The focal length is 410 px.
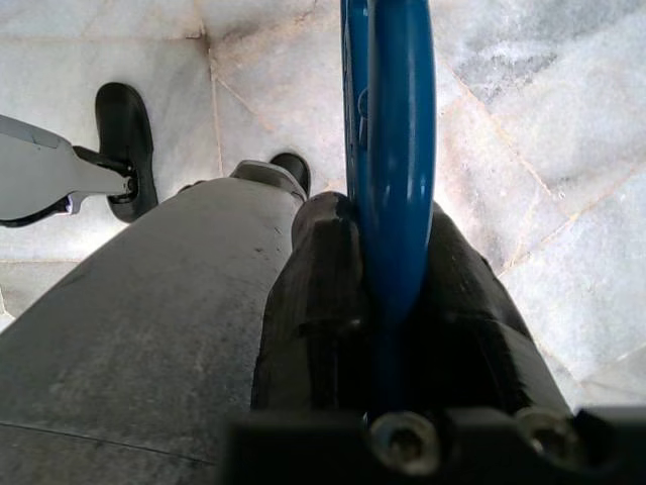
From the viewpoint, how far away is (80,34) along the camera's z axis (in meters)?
0.559

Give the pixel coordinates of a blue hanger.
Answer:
(390, 152)

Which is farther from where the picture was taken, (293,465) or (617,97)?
(617,97)

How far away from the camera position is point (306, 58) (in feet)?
1.863

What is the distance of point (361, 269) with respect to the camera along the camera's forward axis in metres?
0.065

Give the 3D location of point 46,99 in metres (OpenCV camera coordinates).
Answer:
(-0.394, -0.192, 0.575)

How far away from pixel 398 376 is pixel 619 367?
0.825m

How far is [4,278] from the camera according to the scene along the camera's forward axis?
2.160ft

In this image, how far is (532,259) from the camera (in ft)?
2.119

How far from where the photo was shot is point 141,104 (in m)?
0.575

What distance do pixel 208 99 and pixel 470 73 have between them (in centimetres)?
37.5

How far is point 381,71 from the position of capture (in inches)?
2.46

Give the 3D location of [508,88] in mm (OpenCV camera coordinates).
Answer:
(263, -211, 586)

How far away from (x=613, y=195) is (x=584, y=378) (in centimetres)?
32.1

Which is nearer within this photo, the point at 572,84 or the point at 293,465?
the point at 293,465

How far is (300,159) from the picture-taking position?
602mm

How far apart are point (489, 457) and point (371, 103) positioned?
5.3cm
